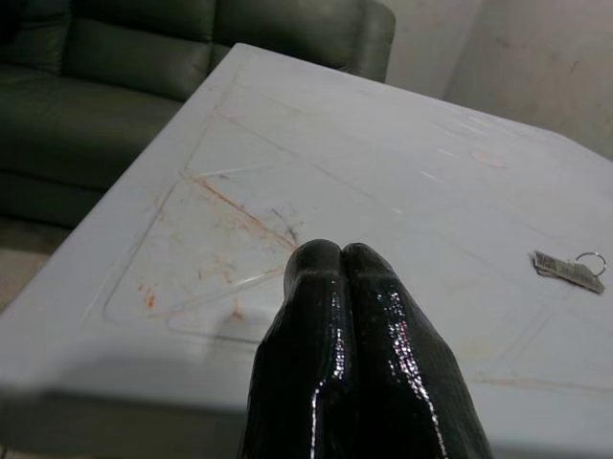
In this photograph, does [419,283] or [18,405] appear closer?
[18,405]

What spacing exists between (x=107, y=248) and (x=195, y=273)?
0.04 m

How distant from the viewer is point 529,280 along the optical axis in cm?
27.6

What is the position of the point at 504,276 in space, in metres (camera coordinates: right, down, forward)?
(0.135, 0.034, 0.271)

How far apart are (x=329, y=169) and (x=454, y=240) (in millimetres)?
122

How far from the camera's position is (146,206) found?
221 millimetres

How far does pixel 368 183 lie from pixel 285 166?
0.07m

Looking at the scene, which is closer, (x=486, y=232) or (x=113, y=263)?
(x=113, y=263)

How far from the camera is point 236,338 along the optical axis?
16.3 centimetres

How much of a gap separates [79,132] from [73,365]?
0.92 metres

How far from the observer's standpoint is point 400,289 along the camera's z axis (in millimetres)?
74

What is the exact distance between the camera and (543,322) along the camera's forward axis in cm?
23.6

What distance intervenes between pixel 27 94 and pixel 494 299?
111.0 cm

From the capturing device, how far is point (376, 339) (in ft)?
0.21

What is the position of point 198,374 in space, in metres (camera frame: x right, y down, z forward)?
(-0.043, 0.055, 0.144)

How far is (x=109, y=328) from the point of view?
0.15 m

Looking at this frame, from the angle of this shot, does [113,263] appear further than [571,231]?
No

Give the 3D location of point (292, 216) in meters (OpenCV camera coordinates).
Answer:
(-0.014, -0.008, 0.259)

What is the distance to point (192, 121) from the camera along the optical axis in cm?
35.0

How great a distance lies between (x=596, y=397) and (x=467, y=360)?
7.0cm

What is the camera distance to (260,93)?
500mm

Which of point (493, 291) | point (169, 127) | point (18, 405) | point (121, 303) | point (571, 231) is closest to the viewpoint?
point (18, 405)

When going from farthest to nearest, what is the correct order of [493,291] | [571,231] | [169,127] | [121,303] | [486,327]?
[571,231] → [169,127] → [493,291] → [486,327] → [121,303]
